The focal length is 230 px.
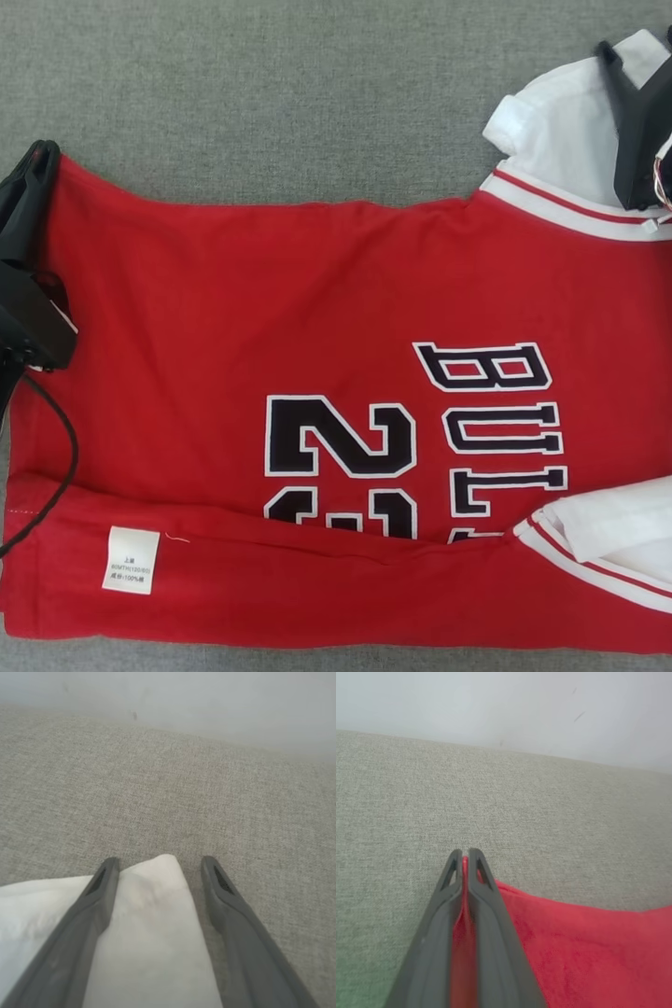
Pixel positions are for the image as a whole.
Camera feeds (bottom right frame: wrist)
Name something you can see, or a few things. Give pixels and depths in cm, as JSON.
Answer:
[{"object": "pale wall", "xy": [490, 704], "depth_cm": 36.4}]

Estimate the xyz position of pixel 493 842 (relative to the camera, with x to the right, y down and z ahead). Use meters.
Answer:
(-0.007, 0.002, 0.156)

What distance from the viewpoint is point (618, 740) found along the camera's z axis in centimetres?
48.4

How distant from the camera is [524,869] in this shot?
5.92 inches

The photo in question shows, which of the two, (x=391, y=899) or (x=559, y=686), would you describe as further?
(x=559, y=686)

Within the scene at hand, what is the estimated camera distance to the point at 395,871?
115mm

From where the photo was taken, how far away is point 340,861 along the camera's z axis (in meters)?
0.106

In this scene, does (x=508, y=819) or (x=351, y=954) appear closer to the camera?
(x=351, y=954)

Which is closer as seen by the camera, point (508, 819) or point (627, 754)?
point (508, 819)

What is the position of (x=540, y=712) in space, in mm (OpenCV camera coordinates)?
(59, -213, 397)

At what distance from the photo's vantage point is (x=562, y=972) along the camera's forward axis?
0.110 m

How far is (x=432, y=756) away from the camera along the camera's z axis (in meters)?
0.207

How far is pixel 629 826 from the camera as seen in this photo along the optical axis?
235mm

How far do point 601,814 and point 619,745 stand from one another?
33.7 cm

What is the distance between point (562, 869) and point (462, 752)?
152 millimetres

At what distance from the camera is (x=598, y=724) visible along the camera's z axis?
1.464 feet

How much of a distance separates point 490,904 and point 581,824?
6.07 inches

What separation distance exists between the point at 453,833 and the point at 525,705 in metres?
0.322
